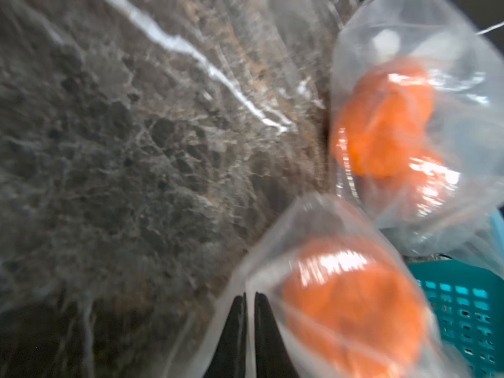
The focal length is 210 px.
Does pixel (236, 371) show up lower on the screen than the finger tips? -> Yes.
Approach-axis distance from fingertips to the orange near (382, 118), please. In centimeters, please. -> 10.7 cm from the fingertips.
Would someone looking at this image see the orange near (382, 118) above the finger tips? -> Yes.
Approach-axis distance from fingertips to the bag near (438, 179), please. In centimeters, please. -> 8.3 cm from the fingertips.
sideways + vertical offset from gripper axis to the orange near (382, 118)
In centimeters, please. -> Shift 10.5 cm right and 5.5 cm up.
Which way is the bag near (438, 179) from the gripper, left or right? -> Looks like right.
